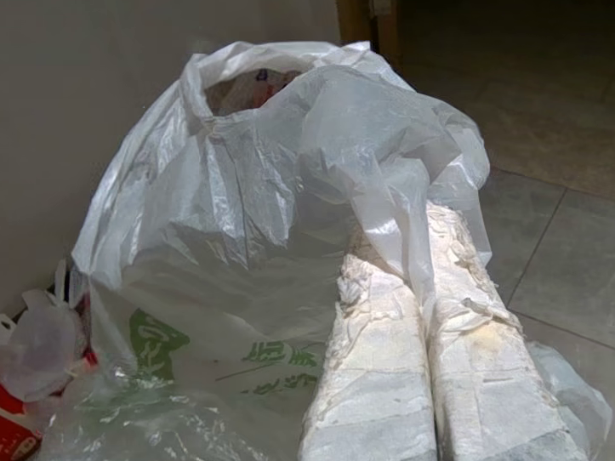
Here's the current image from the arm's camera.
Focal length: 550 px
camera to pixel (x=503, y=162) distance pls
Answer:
1.248 meters
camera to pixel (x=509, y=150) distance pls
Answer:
1.279 meters
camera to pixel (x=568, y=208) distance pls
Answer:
1.104 meters
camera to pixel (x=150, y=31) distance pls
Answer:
1.131 meters
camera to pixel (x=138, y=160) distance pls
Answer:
0.204 meters
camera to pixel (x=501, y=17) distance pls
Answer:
1.803 meters
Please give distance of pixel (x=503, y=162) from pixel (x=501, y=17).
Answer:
0.806 meters
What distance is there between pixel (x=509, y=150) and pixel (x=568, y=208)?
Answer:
0.237 meters
